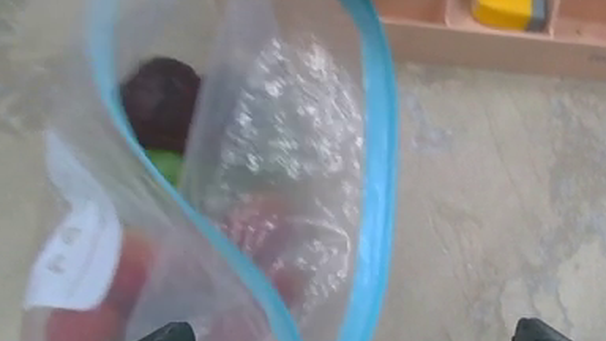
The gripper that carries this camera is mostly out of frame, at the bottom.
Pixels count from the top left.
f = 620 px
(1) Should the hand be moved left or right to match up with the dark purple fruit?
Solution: left
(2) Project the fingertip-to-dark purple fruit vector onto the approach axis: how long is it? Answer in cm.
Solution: 17.0
